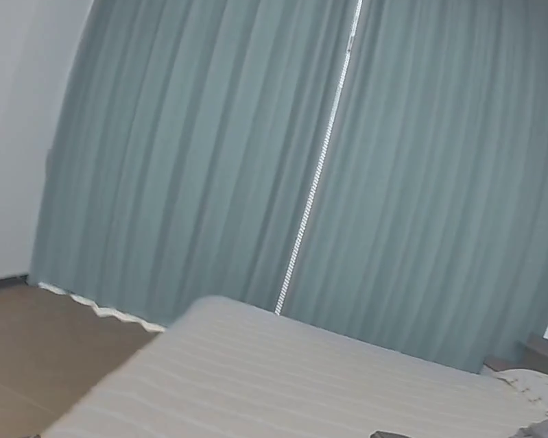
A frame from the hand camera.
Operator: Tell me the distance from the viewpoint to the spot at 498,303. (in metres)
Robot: About 1.94 metres.
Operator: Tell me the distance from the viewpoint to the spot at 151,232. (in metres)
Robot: About 2.00 metres.
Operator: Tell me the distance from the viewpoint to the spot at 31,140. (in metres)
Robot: About 1.80 metres.
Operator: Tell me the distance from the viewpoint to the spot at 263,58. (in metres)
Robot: About 1.99 metres.
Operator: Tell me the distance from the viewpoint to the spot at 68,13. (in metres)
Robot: About 1.81 metres.
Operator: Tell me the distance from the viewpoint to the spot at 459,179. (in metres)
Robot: About 1.94 metres.
